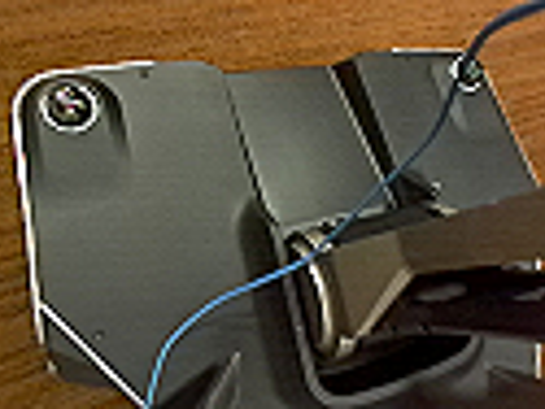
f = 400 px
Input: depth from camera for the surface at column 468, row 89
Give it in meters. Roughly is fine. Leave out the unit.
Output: 0.58
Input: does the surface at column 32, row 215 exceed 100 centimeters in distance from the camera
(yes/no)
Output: no
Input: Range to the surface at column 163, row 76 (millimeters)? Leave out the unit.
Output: 461
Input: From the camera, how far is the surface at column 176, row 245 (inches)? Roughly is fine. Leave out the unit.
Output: 16
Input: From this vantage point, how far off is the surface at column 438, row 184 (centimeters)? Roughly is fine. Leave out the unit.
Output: 52
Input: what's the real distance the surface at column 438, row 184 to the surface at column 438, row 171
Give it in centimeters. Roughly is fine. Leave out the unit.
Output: 2
